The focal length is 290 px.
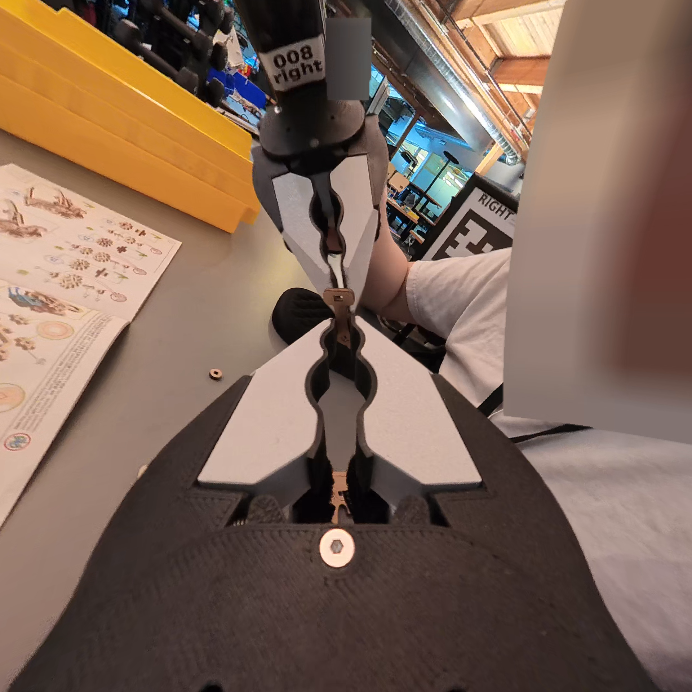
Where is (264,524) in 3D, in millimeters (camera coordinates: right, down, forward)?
(-15, 33, 54)

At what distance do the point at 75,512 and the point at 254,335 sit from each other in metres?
0.185

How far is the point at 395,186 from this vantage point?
500.0 centimetres

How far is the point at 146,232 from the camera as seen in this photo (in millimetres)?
307

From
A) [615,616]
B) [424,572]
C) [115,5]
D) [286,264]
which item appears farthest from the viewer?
[115,5]

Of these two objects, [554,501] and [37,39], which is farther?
[37,39]

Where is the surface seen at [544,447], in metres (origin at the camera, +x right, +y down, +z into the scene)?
(0.189, 0.097, 0.276)

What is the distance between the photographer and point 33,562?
0.113m

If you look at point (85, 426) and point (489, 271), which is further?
point (489, 271)

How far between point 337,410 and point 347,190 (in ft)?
0.622

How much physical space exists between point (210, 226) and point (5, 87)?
198mm

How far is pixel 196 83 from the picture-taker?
29.90 inches

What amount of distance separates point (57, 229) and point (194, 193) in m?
0.170

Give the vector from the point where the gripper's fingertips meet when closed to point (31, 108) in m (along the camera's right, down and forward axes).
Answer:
(-0.303, -0.215, 0.128)

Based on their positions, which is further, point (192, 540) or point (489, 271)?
point (489, 271)

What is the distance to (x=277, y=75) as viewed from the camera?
0.186 m

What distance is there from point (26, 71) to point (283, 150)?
0.285 metres

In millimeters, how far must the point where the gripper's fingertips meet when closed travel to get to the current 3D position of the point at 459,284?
313

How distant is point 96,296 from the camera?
0.211 metres

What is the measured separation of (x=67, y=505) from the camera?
129mm

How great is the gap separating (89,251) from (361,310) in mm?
354

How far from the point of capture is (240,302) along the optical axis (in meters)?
0.316

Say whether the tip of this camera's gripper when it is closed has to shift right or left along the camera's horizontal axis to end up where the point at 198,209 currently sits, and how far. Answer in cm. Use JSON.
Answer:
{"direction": "left", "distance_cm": 19.4}

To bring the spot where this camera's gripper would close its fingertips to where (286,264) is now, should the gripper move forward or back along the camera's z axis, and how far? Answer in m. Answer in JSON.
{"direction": "forward", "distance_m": 0.310}

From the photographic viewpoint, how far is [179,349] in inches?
8.84

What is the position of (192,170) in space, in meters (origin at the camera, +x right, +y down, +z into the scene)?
(-0.184, -0.211, 0.349)

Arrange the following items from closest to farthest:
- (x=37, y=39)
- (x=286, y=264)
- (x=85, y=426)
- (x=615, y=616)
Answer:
(x=85, y=426), (x=615, y=616), (x=37, y=39), (x=286, y=264)
